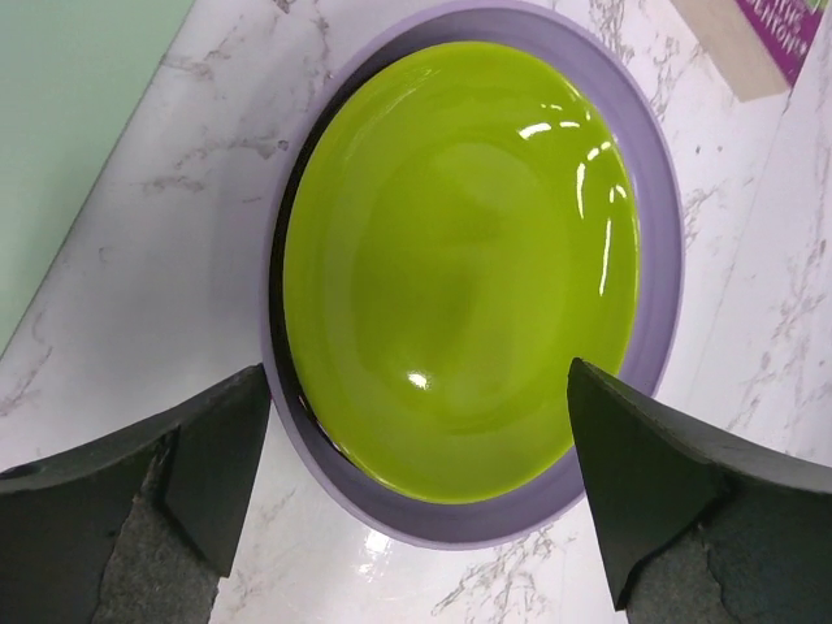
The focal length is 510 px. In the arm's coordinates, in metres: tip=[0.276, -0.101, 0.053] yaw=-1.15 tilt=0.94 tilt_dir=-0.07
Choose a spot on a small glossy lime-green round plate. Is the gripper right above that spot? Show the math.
Small glossy lime-green round plate: pixel (460, 259)
Going straight down, the gripper lands at: (377, 364)
Error right in the picture ≈ 0.032 m
Error up in the picture ≈ 0.035 m
Picture right, in the arm's axes = (cos(yaw), sin(yaw)) = (cos(-1.15), sin(-1.15)) = (0.408, -0.913)
Picture up, in the arm's axes = (-sin(yaw), cos(yaw)) = (0.913, 0.408)
Move = error right × picture right + error up × picture up = 0.032 × (0.408, -0.913) + 0.035 × (0.913, 0.408) = (0.045, -0.015) m
Goal = tip + move = (0.276, -0.101) + (0.045, -0.015) = (0.321, -0.116) m
Length of the move = √(0.045² + (-0.015)²) = 0.047 m
Lined up (within 0.02 m)? 0.047 ≥ 0.02, so no
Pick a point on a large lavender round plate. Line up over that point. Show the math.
Large lavender round plate: pixel (538, 31)
Going straight down, the gripper lands at: (377, 364)
Error right in the picture ≈ 0.059 m
Error up in the picture ≈ 0.116 m
Picture right, in the arm's axes = (cos(yaw), sin(yaw)) = (cos(-1.15), sin(-1.15)) = (0.408, -0.913)
Picture up, in the arm's axes = (-sin(yaw), cos(yaw)) = (0.913, 0.408)
Move = error right × picture right + error up × picture up = 0.059 × (0.408, -0.913) + 0.116 × (0.913, 0.408) = (0.130, -0.007) m
Goal = tip + move = (0.276, -0.101) + (0.130, -0.007) = (0.406, -0.108) m
Length of the move = √(0.130² + (-0.007)²) = 0.130 m
Already lined up (within 0.02 m)? 0.130 ≥ 0.02, so no
